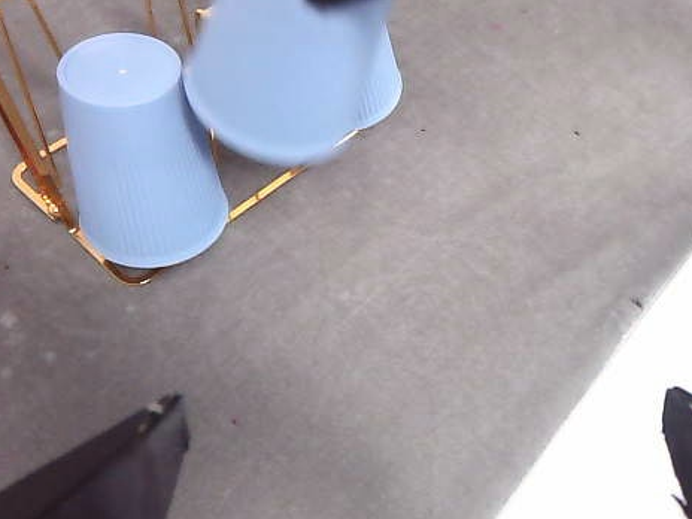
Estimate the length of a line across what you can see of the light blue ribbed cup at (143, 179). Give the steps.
Real size ≈ 12.7 cm
Endpoints: (101, 36), (169, 265)
Size in pixels = √((169 − 101)² + (265 − 36)²) = 239 px
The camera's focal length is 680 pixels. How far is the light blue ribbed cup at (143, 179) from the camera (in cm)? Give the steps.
Depth = focal length × real size ÷ size in pixels = 680 × 12.7 ÷ 239 = 36.1 cm
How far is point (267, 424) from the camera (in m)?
0.40
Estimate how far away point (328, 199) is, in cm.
49.1
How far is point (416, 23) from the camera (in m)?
0.61
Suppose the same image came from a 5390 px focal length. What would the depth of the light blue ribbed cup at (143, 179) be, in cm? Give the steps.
Depth = focal length × real size ÷ size in pixels = 5390 × 12.7 ÷ 239 = 286.4 cm
